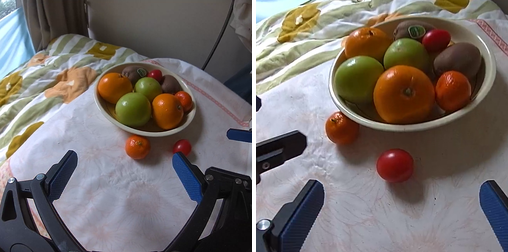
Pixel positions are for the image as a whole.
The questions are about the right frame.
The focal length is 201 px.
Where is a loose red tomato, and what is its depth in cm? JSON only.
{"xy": [395, 165], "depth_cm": 17.0}
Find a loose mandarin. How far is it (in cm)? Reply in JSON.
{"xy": [342, 128], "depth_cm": 19.5}
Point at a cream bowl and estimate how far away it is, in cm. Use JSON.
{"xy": [480, 93], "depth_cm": 18.0}
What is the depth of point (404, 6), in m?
0.639
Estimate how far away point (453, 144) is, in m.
0.196
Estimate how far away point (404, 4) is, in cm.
64.4
